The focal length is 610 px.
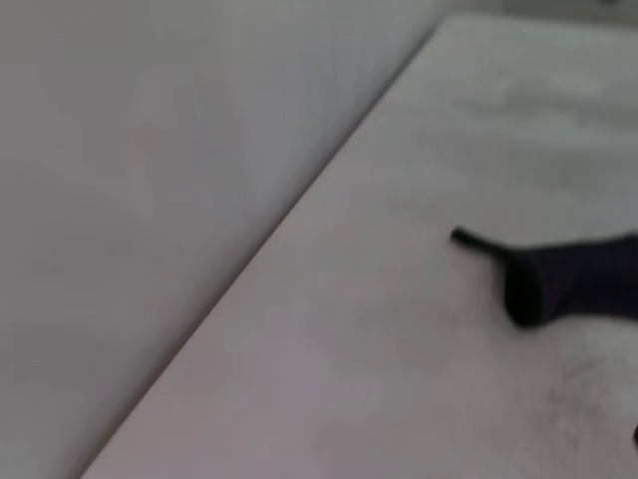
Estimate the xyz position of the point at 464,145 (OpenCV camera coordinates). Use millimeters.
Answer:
(155, -99, 623)

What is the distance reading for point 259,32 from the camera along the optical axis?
0.459 meters

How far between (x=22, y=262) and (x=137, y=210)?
3.42 inches

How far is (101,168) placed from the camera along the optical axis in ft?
1.143

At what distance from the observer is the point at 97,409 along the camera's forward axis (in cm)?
41.4

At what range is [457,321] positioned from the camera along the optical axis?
1.483 ft

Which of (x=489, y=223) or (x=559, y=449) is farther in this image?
(x=489, y=223)

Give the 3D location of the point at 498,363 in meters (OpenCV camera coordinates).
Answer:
(0.129, 0.084, 0.422)

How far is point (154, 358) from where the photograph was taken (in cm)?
45.8

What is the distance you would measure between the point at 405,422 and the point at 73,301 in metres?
0.221

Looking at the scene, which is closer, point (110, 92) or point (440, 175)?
point (110, 92)

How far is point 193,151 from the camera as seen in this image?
426 mm

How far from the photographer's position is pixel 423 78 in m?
0.731

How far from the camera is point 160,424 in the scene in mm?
415

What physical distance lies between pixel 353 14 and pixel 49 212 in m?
0.402

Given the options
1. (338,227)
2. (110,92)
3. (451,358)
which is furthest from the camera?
(338,227)

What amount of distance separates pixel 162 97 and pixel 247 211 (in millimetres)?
162

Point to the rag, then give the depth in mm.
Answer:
(578,284), 449 mm
